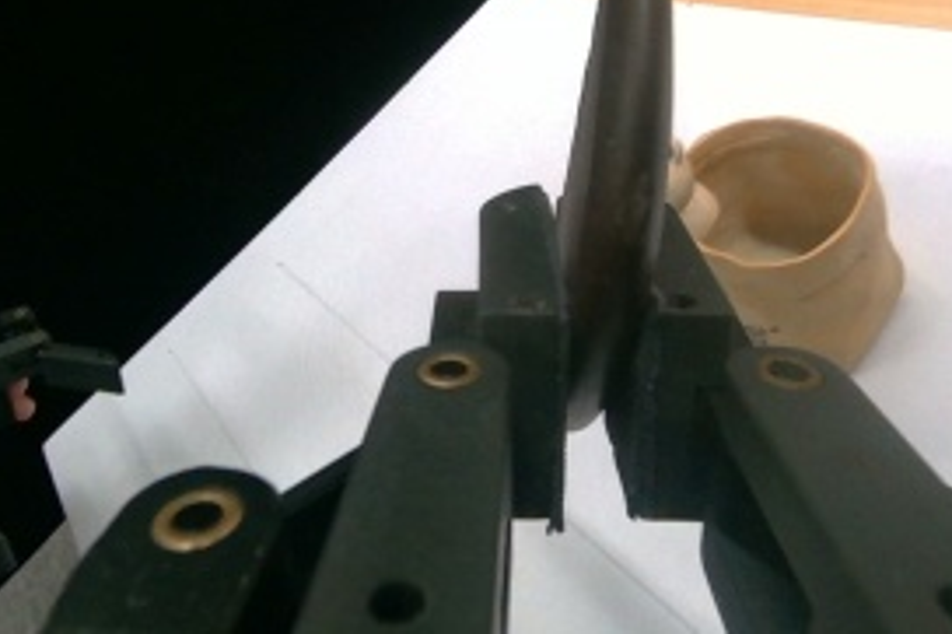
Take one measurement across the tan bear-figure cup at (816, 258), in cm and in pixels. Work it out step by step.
Actual size ≈ 9.6 cm
Edge pixels: (739, 124), (867, 345)
Apparent size = √((867 − 739)² + (345 − 124)²) = 255 px
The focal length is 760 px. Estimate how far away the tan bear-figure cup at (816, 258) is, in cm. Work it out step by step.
Depth = focal length × actual size / apparent size = 760 × 9.6 / 255 = 28.6 cm
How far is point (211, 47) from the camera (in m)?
1.114
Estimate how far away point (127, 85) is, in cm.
106.5
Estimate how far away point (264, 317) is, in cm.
50.6
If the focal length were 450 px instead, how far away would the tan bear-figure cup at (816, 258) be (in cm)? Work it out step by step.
Depth = focal length × actual size / apparent size = 450 × 9.6 / 255 = 16.9 cm
